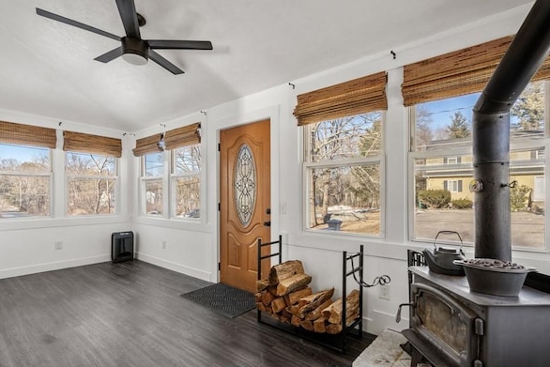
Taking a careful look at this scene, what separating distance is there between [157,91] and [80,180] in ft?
8.01

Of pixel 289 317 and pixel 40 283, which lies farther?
pixel 40 283

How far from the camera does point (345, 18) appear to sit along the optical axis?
2.30m

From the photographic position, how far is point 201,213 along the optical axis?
4.14 m

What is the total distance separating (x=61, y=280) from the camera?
3.99 metres

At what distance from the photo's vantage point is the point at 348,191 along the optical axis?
281 centimetres

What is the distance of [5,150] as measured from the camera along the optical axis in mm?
4237

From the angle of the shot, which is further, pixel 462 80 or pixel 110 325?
pixel 110 325

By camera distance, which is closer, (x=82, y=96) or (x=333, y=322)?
(x=333, y=322)

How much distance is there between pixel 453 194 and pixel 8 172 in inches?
229

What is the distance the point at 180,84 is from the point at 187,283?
2691 millimetres

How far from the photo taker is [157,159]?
16.7 feet

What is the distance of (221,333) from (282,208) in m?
1.38

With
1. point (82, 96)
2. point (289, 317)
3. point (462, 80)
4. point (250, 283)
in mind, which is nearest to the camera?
point (462, 80)

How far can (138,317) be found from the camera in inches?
111

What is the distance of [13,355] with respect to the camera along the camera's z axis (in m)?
2.13

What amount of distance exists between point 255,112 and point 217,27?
1073 millimetres

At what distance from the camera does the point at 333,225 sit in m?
2.90

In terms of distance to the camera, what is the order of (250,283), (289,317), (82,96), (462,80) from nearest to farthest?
(462,80) < (289,317) < (250,283) < (82,96)

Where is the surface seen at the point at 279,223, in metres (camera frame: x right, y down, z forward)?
(0.05, 0.46, 3.22)

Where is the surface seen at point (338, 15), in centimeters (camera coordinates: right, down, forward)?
(50, -134, 229)

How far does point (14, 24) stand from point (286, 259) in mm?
3838

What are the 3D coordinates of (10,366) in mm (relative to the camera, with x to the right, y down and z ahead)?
(-1930, 1337, 1998)
